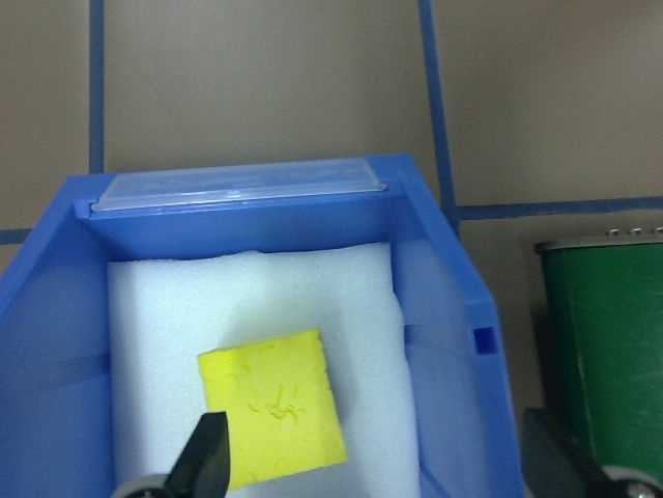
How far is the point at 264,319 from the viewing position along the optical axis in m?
0.272

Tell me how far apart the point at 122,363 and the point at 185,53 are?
19.8cm

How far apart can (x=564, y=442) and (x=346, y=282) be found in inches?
6.63

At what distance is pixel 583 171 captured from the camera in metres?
0.322

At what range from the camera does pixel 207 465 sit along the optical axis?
4.67 inches

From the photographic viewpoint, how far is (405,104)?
1.052ft

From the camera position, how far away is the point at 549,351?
0.306m

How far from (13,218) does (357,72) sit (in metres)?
0.236

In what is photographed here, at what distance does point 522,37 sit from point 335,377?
0.261 m

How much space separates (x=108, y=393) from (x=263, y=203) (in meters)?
0.133

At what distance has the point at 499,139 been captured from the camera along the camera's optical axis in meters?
0.322

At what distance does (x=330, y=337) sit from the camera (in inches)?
10.74

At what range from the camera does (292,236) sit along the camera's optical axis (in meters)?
0.271

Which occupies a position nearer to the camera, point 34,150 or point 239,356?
point 239,356

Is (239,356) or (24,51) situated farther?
(24,51)

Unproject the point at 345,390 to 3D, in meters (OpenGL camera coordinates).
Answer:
(0.005, -0.079, -0.269)

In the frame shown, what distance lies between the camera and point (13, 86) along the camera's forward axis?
30.2 centimetres

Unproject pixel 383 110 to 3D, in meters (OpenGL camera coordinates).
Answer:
(0.032, 0.093, -0.319)

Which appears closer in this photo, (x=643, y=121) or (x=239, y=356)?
(x=239, y=356)

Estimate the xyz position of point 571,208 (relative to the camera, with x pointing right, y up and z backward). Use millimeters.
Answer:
(157, 28, -319)

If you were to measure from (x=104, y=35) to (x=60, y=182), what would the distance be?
0.099 metres
